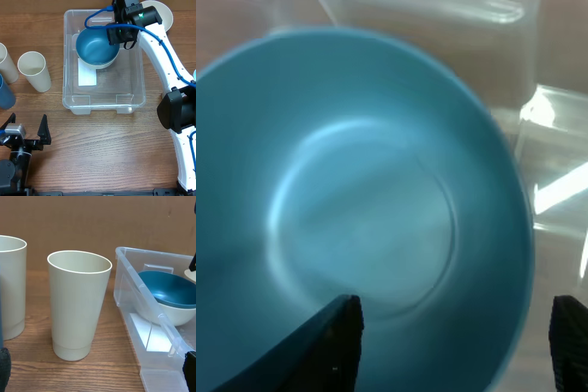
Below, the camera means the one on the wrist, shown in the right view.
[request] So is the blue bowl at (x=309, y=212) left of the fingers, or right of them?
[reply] left
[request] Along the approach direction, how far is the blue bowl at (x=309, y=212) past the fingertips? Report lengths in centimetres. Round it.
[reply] 10
